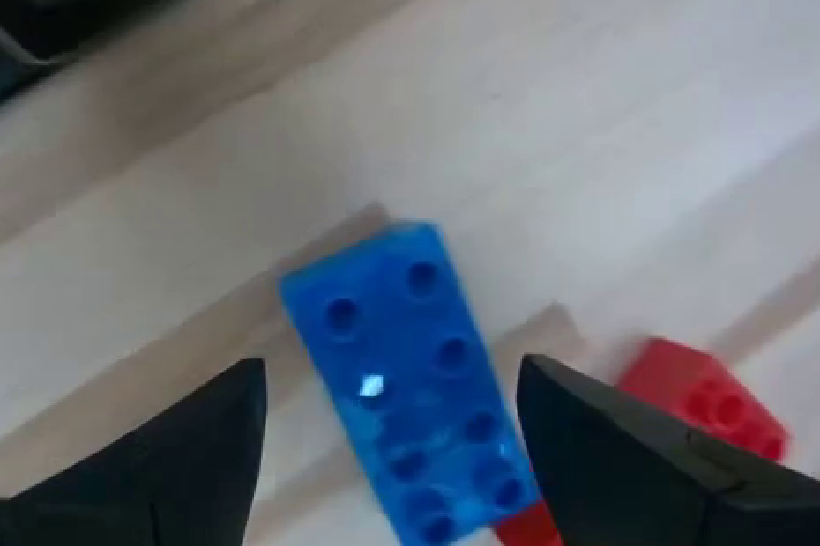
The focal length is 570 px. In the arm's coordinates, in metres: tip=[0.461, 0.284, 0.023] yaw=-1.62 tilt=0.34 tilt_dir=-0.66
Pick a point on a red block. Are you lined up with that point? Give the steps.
Red block: at (702, 405)
Where the gripper would land: (394, 382)
Error right in the image: about 0.070 m
Error up in the image: about -0.009 m
Image right, in the arm's axes = (cos(yaw), sin(yaw)) = (cos(-1.62), sin(-1.62)) = (-0.049, -0.999)
Image up, in the arm's axes = (-sin(yaw), cos(yaw)) = (0.999, -0.049)
Move = error right * image right + error up * image up = 0.070 * (-0.049, -0.999) + (-0.009) * (0.999, -0.049) = (-0.012, -0.069) m
New position = tip + move = (0.461, 0.284) + (-0.012, -0.069) = (0.449, 0.215) m
Distance to move = sqrt((-0.012)^2 + (-0.069)^2) = 0.070 m
Lined up (within 0.02 m)? 0.070 >= 0.02, so no
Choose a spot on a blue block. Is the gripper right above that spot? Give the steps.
Blue block: at (417, 405)
Where the gripper would land: (394, 382)
Error right in the image: about 0.004 m
Error up in the image: about -0.005 m
Image right, in the arm's axes = (cos(yaw), sin(yaw)) = (cos(-1.62), sin(-1.62)) = (-0.049, -0.999)
Image up, in the arm's axes = (-sin(yaw), cos(yaw)) = (0.999, -0.049)
Move = error right * image right + error up * image up = 0.004 * (-0.049, -0.999) + (-0.005) * (0.999, -0.049) = (-0.005, -0.004) m
New position = tip + move = (0.461, 0.284) + (-0.005, -0.004) = (0.456, 0.280) m
Distance to move = sqrt((-0.005)^2 + (-0.004)^2) = 0.006 m
Lined up (within 0.02 m)? 0.006 < 0.02, so yes
